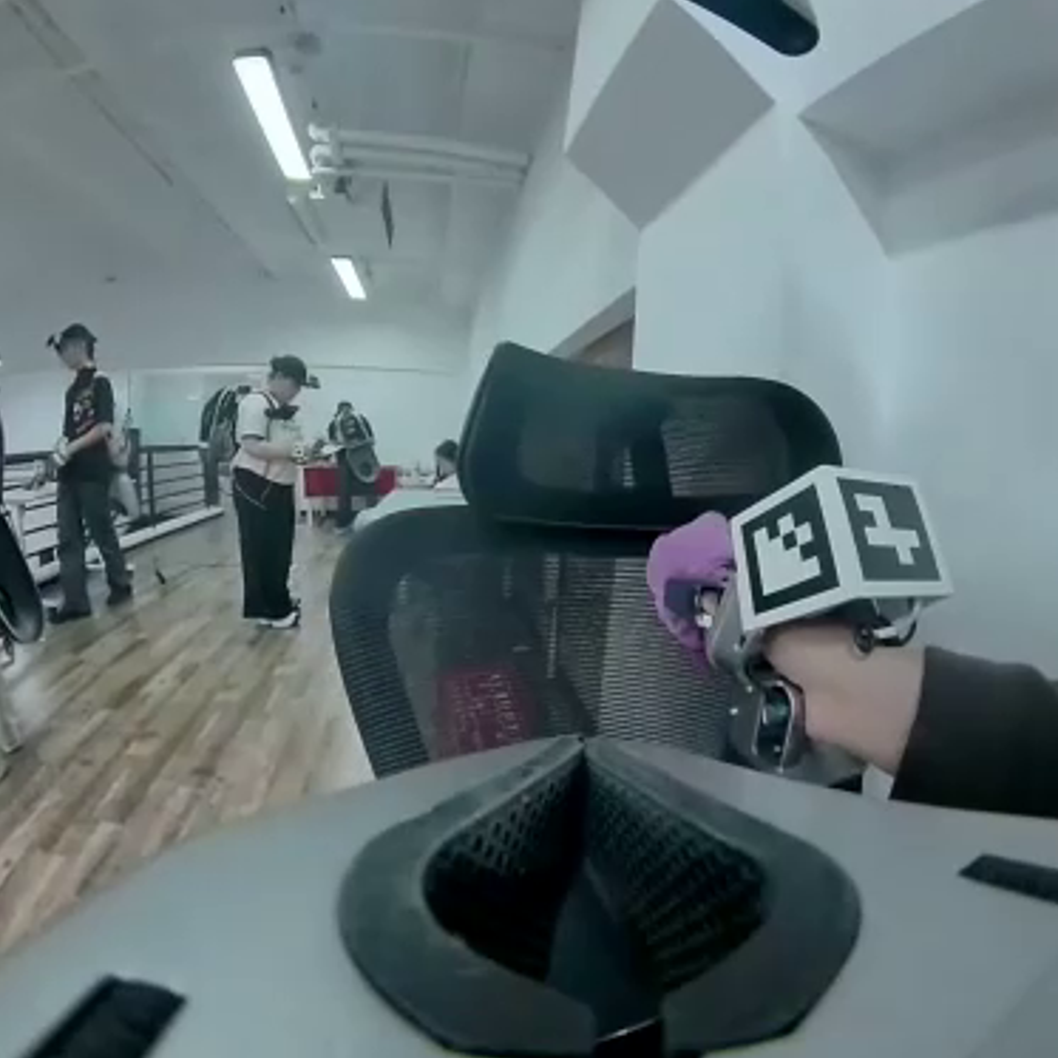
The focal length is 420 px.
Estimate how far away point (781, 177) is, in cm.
40.5
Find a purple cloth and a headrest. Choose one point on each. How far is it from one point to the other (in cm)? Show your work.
Purple cloth: pixel (687, 563), depth ≈ 33.3 cm
Headrest: pixel (568, 446), depth ≈ 35.1 cm
Offset in the image plane ≈ 13.6 cm
Depth offset = 35.1 - 33.3 = 1.8 cm
Straight-line distance = √(offset in the image plane² + depth offset²) = √(13.6² + 1.8²) = 13.7 cm
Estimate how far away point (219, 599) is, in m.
2.42
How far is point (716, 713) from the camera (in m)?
0.39
